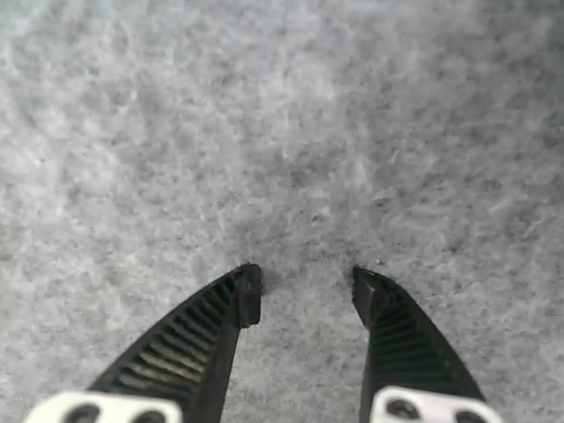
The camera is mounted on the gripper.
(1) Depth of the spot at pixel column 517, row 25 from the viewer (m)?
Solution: about 0.090 m
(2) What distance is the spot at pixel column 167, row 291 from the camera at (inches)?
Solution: about 4.8 in
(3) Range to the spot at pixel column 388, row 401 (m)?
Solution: about 0.074 m
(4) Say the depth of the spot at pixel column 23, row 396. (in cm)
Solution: about 14.2 cm
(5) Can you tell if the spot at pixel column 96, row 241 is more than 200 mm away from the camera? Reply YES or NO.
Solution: NO
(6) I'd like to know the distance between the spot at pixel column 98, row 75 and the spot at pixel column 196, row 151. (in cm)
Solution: about 2.9 cm
